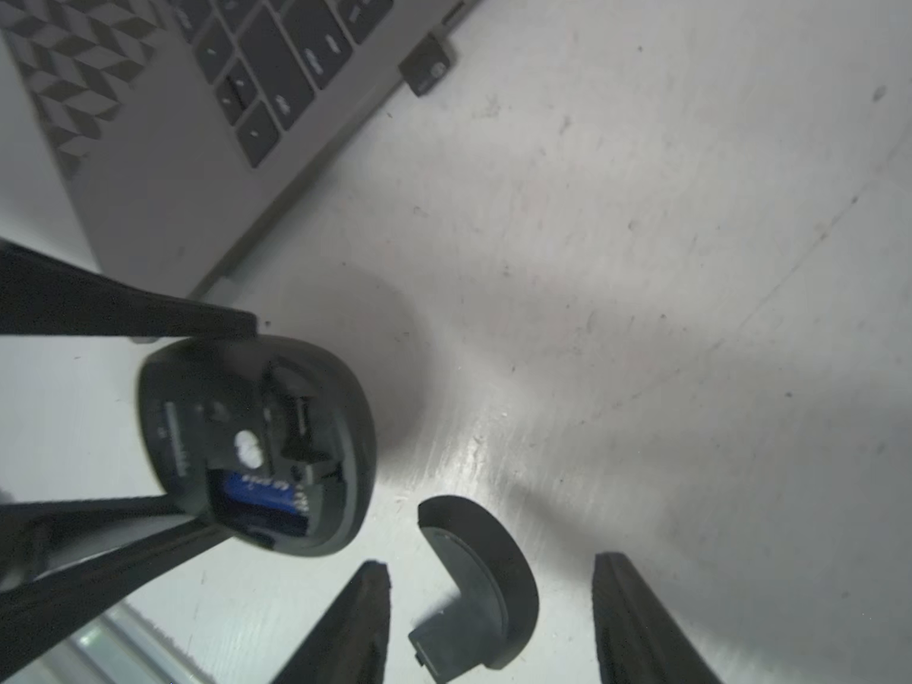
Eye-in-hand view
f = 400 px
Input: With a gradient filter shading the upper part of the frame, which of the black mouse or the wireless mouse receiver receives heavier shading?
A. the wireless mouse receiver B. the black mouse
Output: A.
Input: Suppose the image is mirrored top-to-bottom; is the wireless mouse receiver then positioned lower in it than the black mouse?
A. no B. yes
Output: B.
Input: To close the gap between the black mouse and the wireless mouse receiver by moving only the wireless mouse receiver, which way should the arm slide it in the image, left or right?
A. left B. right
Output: A.
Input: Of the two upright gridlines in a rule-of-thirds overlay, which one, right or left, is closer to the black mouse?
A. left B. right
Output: A.
